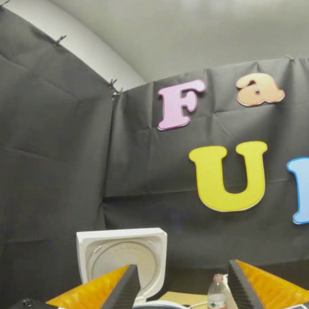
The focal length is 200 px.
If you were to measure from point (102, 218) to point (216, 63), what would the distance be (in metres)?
2.85

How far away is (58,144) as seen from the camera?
2.978 feet

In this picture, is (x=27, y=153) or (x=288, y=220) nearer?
(x=288, y=220)

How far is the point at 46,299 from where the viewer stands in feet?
1.75

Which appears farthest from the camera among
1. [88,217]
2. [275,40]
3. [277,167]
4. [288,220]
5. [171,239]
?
[275,40]

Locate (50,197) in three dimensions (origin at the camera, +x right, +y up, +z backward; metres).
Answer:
(-0.480, -0.202, -0.789)

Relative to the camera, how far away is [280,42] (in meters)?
1.84

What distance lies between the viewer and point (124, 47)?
272.6cm

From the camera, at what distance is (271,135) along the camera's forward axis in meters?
0.78

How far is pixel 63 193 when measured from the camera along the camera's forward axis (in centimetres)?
86.4

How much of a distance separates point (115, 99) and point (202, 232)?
1.18 metres

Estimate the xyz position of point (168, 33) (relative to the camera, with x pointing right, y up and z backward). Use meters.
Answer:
(0.114, 1.980, -2.335)

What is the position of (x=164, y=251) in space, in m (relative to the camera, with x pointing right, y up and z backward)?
(0.022, -0.311, -0.500)

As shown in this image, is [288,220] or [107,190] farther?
[107,190]

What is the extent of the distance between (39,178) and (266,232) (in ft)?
3.24

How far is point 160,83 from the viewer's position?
128.0cm

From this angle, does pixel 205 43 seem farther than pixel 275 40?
Yes

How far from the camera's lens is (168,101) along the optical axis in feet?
3.81

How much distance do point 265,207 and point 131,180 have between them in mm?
678

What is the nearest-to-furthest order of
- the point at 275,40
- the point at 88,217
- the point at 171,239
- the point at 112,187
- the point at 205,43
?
the point at 171,239
the point at 88,217
the point at 112,187
the point at 275,40
the point at 205,43

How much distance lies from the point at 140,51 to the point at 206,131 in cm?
258.6

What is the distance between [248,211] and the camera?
0.71 m

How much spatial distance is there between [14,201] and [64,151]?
1.290ft
